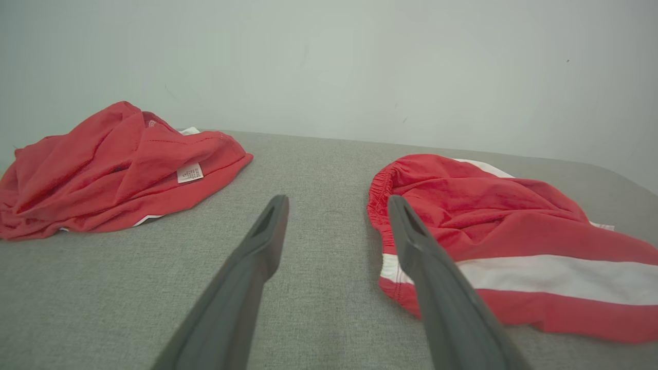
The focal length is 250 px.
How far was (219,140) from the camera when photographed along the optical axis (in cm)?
30.6

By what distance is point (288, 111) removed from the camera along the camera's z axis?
62.8 cm

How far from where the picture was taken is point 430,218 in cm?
24.4

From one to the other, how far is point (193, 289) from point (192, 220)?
80mm

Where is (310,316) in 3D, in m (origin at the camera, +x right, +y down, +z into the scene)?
(-0.014, 0.092, 0.190)

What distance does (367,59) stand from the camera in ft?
1.88

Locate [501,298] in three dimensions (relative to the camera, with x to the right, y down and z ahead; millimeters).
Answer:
(134, 79, 188)

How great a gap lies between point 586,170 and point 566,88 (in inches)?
11.23

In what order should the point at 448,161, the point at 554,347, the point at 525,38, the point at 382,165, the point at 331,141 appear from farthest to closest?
the point at 525,38 → the point at 331,141 → the point at 382,165 → the point at 448,161 → the point at 554,347

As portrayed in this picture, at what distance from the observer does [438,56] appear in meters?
0.57

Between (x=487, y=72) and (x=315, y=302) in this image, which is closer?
(x=315, y=302)

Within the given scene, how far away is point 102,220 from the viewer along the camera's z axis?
0.23m

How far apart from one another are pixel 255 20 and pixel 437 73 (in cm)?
43.6

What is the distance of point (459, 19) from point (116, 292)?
744 millimetres

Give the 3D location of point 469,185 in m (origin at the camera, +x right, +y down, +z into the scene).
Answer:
(0.158, -0.013, 0.277)

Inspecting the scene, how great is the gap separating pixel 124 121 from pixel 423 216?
363mm

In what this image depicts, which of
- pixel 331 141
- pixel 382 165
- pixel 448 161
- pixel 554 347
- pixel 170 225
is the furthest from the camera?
pixel 331 141

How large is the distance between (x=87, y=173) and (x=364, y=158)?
0.34 m

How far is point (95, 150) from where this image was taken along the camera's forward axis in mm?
273

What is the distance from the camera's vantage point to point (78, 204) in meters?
0.22

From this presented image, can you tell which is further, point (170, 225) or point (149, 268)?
point (170, 225)

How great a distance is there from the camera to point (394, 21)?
21.03 inches
